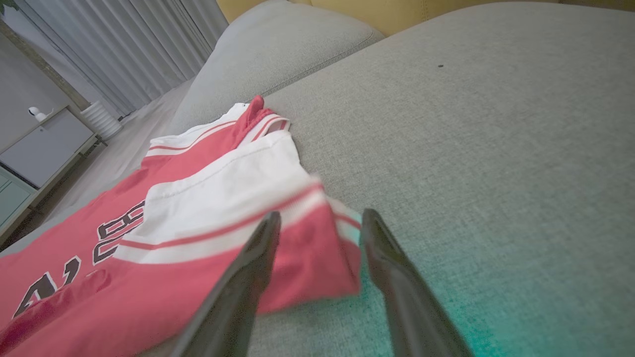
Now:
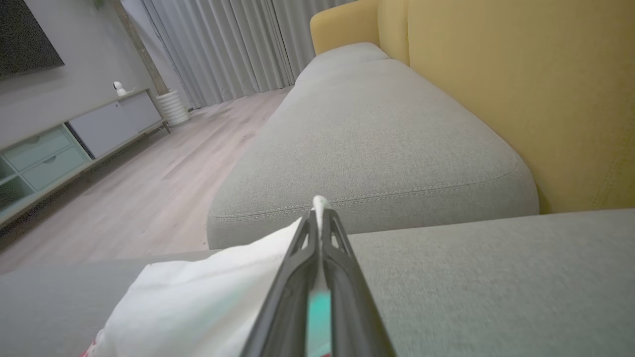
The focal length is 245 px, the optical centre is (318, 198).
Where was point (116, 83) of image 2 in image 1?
[31, 109]
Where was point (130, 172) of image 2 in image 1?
[81, 190]
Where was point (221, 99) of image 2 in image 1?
[149, 98]
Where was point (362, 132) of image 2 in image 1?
[266, 49]
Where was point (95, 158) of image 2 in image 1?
[39, 188]
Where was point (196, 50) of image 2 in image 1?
[104, 54]
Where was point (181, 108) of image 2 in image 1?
[110, 118]
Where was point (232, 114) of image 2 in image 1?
[165, 108]
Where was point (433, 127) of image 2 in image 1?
[316, 29]
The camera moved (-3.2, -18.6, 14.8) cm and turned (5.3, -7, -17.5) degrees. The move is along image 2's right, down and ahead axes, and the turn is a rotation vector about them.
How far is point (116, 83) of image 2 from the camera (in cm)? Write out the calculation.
Same point in image 1: (31, 109)
Lens distortion: too large to triangulate
Depth ≈ 227.0 cm
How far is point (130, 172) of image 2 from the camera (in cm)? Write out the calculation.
Same point in image 1: (81, 190)
Lens distortion: too large to triangulate
Depth ≈ 188.0 cm
